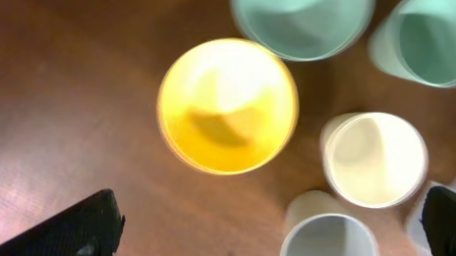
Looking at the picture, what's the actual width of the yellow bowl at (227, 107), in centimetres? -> Approximately 12.2 centimetres.
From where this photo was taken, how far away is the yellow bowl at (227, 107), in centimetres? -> Depth: 32.9 centimetres.
